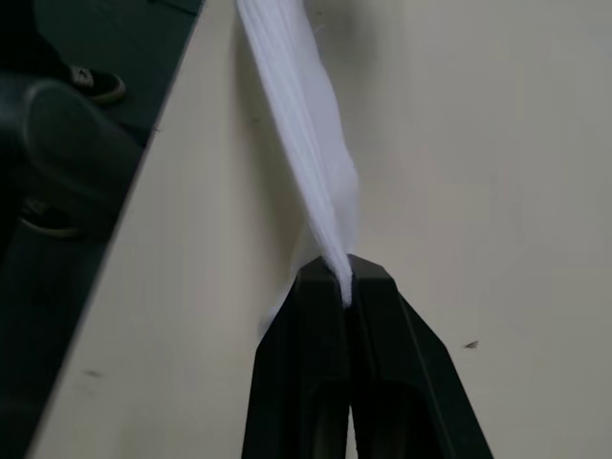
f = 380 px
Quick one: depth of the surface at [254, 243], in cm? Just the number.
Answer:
16.4
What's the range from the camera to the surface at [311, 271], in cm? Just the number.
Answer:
7.8
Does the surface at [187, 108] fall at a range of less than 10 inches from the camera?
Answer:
yes
